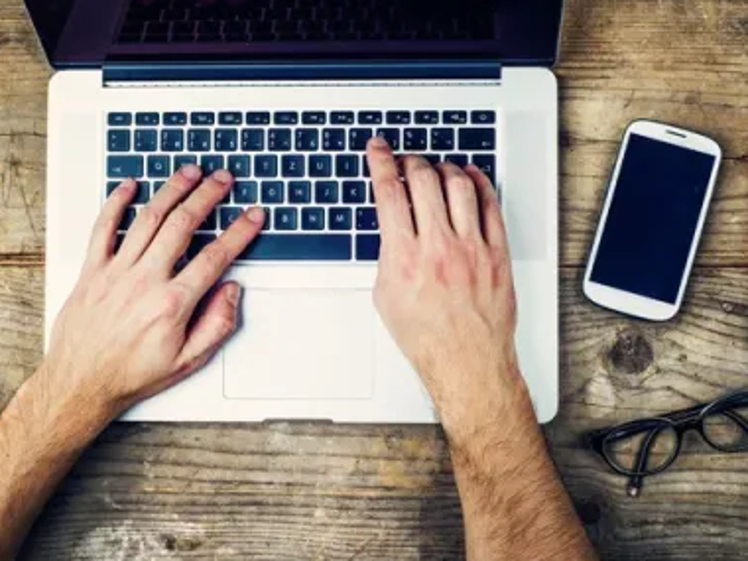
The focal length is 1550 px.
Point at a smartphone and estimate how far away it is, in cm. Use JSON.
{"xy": [652, 221], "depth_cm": 109.2}
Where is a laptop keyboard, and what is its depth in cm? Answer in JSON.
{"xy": [292, 170], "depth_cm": 108.2}
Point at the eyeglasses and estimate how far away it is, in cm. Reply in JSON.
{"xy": [670, 430], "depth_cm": 109.4}
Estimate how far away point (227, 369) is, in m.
1.081
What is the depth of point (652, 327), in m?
1.102
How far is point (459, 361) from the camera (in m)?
1.072
